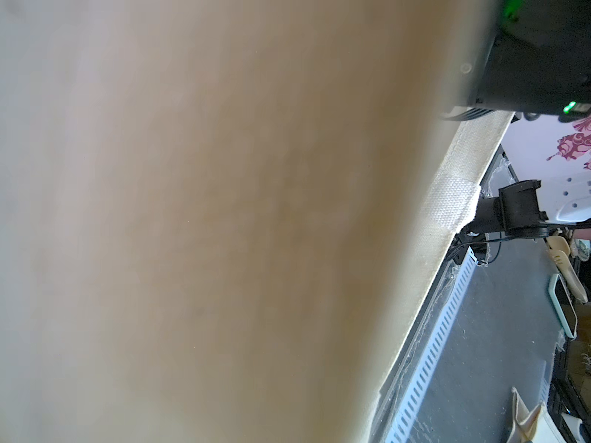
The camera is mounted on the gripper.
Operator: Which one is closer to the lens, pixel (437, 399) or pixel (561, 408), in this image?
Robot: The nearer one is pixel (437, 399).
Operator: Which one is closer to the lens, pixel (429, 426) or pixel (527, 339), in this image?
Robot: The nearer one is pixel (429, 426).
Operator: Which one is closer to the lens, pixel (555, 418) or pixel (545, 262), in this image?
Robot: The nearer one is pixel (555, 418).
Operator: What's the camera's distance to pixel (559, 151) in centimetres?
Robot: Somewhere near 64.9 centimeters.
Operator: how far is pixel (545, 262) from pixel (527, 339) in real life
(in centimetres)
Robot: I'd say 24.2 centimeters.
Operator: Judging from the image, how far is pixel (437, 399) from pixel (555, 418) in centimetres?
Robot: roughly 42.8 centimeters
